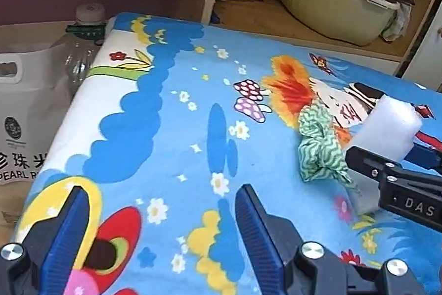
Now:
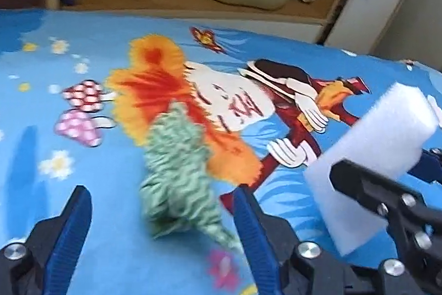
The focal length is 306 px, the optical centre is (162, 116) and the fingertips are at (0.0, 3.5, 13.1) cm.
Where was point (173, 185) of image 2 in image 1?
[323, 144]
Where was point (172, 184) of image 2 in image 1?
[323, 143]
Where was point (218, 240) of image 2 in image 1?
[346, 181]
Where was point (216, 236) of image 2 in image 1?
[346, 178]
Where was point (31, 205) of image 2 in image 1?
[226, 152]
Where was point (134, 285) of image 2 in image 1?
[294, 209]
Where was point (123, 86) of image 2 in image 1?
[273, 87]
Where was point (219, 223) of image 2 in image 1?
[347, 171]
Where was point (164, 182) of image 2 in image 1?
[318, 142]
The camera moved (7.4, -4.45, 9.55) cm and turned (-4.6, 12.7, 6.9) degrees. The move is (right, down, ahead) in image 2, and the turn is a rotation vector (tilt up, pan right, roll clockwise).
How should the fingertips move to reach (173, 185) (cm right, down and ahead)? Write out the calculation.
Match in image 1: (323, 144)
Lens distortion: significant, but it mostly cancels in the depth
Corrected for the turn = (323, 144) rotated by (4.6, -12.7, -6.9) degrees = (245, 104)
Disparity in y = 104 - 185 = -81 px
Pixels from centre = 104 - 116 = -12 px
Depth = (focal length * move down - pixels from centre * move ahead) / disparity = (306 * (-4.45) - (-12) * 9.55) / (-81) = (-1361.7 - (-114.6)) / (-81) = -1247.1 / (-81) = 15.4 cm
Right of the camera = (x - centre x) * depth / focal length = (173 - 162) * 15.4 / 306 = 0.6 cm
Down from the camera = (y - centre y) * depth / focal length = (185 - 116) * 15.4 / 306 = 3.5 cm
From the fingertips = (right, down, depth) - fingertips = (0.6, 3.5, 15.4) - (0.0, 3.5, 13.1) = (0.6, 0.0, 2.3) cm
Between the fingers? no
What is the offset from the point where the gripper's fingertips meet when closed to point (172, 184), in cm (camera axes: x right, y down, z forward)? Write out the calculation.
Match in image 1: (323, 143)
Lens distortion: significant, but it mostly cancels in the depth
Corrected for the turn = (323, 143) rotated by (4.6, -12.7, -6.9) degrees = (245, 103)
Disparity in y = 103 - 184 = -81 px
Pixels from centre = 103 - 116 = -13 px
Depth = (focal length * move down - pixels from centre * move ahead) / disparity = (306 * (-4.45) - (-13) * 9.55) / (-81) = (-1361.7 - (-124.15)) / (-81) = -1237.55 / (-81) = 15.3 cm
Right of the camera = (x - centre x) * depth / focal length = (172 - 162) * 15.3 / 306 = 0.5 cm
Down from the camera = (y - centre y) * depth / focal length = (184 - 116) * 15.3 / 306 = 3.4 cm
From the fingertips = (right, down, depth) - fingertips = (0.5, 3.4, 15.3) - (0.0, 3.5, 13.1) = (0.5, -0.1, 2.2) cm
Between the fingers? no
